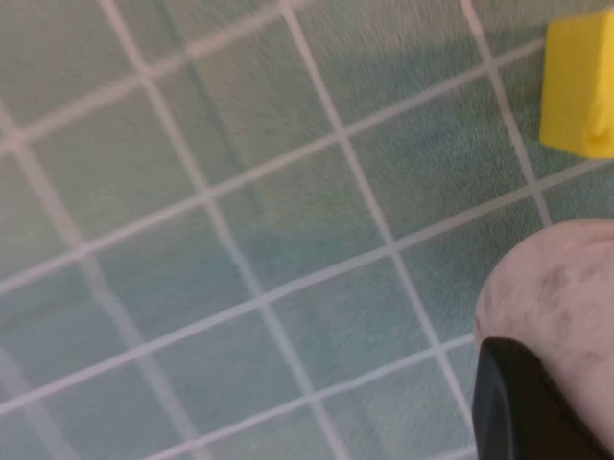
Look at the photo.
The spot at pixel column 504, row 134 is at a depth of 19cm.
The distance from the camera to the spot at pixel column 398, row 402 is 21cm.
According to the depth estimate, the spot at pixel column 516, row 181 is 19cm from the camera.
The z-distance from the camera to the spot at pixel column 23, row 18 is 19cm.
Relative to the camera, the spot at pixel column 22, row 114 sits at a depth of 19cm.
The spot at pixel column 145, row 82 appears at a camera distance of 19cm.
